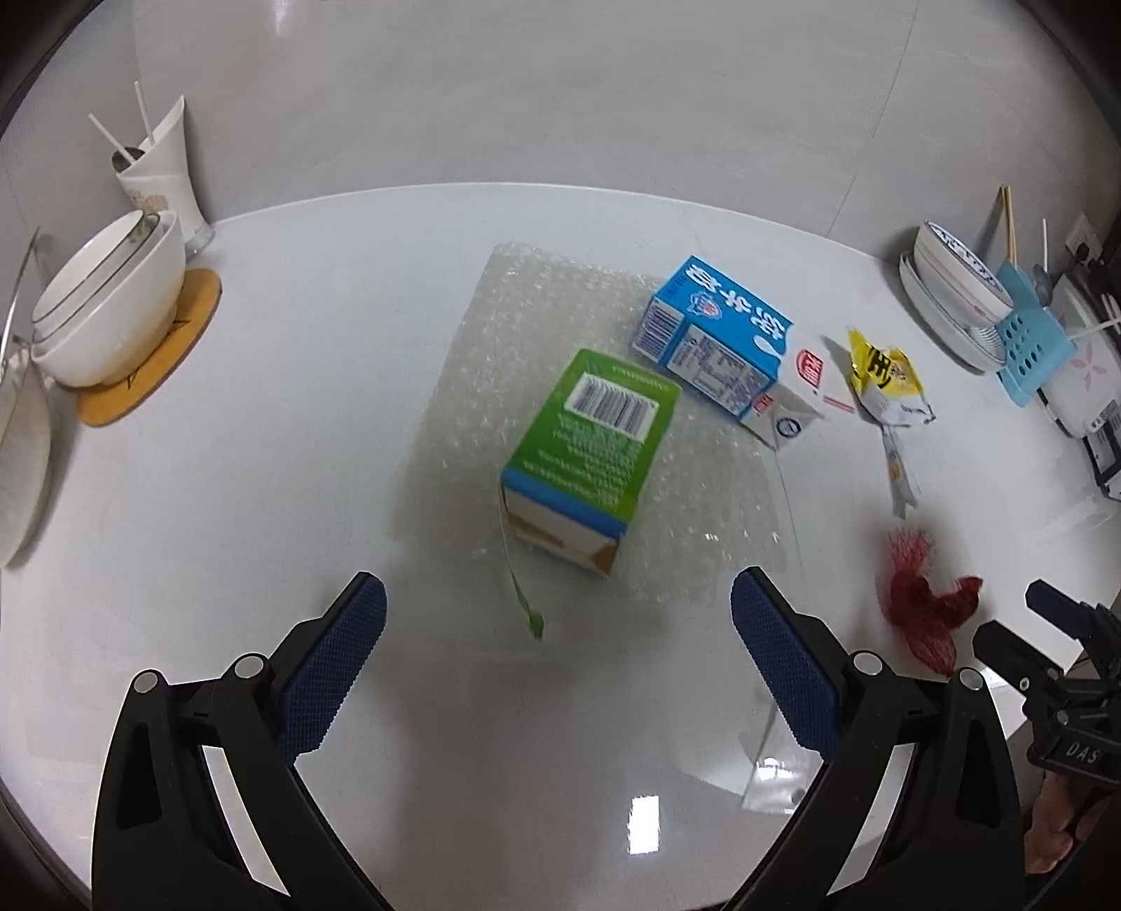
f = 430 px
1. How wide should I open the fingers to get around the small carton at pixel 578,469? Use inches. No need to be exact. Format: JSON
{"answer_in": 2}
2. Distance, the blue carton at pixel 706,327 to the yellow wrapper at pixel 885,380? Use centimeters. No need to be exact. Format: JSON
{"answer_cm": 19}
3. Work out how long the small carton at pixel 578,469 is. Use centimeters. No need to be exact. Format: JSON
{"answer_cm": 8}
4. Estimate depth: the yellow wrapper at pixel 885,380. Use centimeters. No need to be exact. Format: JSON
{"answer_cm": 26}
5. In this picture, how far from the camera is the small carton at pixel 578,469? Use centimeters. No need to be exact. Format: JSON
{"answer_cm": 15}
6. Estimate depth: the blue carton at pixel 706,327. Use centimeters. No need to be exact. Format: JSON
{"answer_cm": 20}
